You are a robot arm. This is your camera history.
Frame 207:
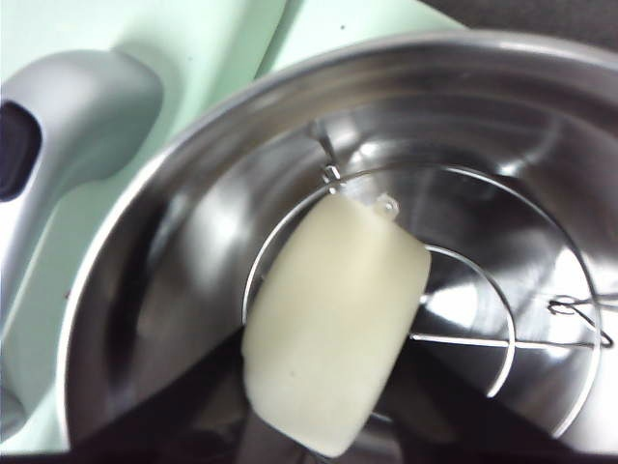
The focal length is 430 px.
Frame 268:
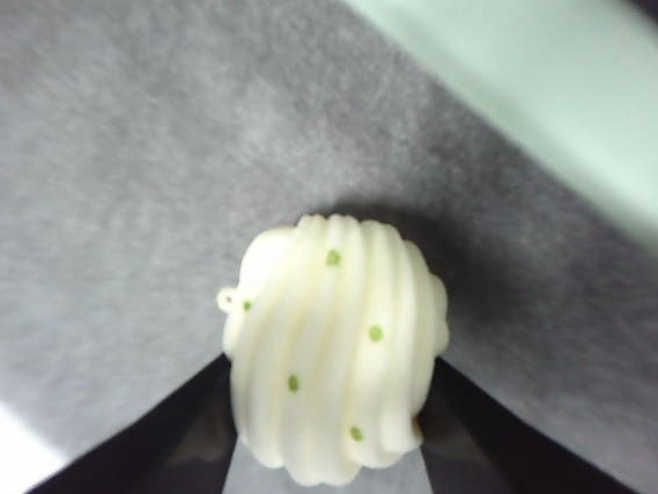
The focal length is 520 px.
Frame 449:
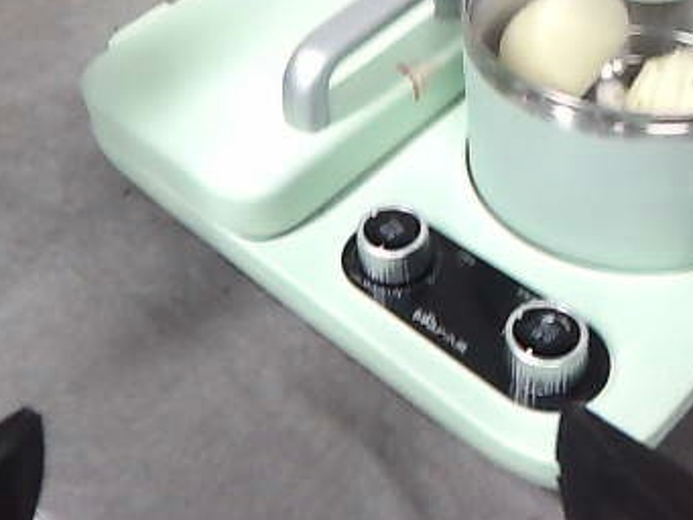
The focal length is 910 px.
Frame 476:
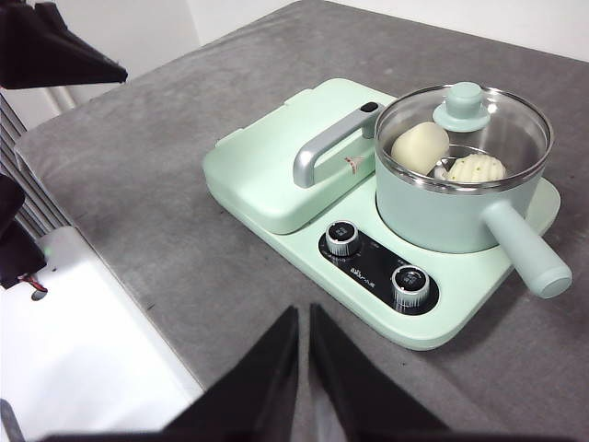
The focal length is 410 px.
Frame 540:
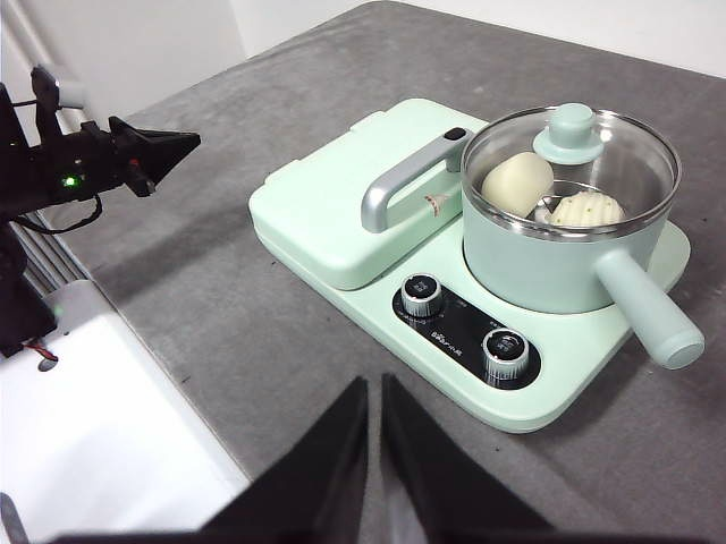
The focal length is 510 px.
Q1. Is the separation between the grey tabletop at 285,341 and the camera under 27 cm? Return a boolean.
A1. false

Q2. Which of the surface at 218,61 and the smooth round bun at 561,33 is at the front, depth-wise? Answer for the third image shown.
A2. I'd say the smooth round bun at 561,33.

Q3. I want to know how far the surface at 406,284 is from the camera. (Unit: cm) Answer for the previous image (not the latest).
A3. 36.9 cm from the camera.

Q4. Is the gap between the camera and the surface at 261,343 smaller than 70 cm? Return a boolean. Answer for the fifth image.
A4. true

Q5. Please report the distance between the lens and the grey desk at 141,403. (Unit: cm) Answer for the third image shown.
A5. 46.0 cm, roughly.

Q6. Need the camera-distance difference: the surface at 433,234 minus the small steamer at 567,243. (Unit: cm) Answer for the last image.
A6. About 13.4 cm further away.

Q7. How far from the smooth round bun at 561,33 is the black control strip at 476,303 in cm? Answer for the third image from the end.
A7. Close to 12.8 cm.

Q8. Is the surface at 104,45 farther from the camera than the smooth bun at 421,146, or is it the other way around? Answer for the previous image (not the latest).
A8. The surface at 104,45, it's more distant.

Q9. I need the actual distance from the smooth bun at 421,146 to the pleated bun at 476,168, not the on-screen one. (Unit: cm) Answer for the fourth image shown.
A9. Best guess: 5.9 cm.

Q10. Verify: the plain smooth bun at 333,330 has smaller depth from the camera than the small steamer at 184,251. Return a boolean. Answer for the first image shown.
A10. true

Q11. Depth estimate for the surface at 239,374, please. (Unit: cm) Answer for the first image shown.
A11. Approximately 9.8 cm.

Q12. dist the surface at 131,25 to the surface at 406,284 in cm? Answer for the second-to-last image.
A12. My estimate is 147.3 cm.

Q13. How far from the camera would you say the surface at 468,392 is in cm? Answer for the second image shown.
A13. That's 9.6 cm.

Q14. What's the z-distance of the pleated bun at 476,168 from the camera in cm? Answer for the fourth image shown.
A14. 38.1 cm, roughly.

